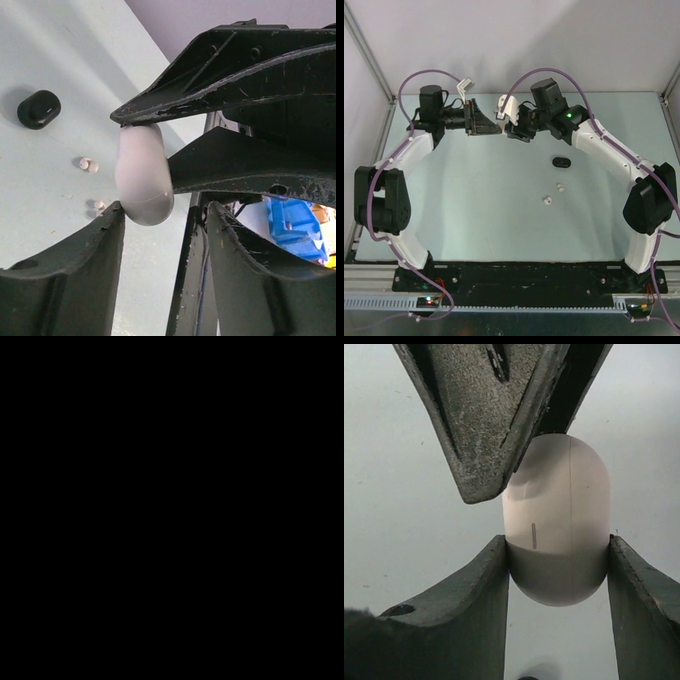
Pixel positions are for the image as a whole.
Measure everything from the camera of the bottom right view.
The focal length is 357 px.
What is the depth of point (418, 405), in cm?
34.9
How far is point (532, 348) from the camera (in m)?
0.085
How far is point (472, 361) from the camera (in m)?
0.090
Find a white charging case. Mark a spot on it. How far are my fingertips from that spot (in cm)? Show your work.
Where the fingertips would meet: pixel (560, 543), depth ≈ 14.9 cm
White charging case: pixel (557, 521), depth ≈ 12.4 cm
Ahead = object depth - fingertip depth = 12.4 - 14.9 = -2.5 cm
Right of the fingertips ≈ -0.1 cm
Down from the fingertips ≈ -1.0 cm
Straight-line distance = √(ahead² + right² + down²) = √((-2.5)² + (-0.1)² + (-1.0)²) = 2.7 cm
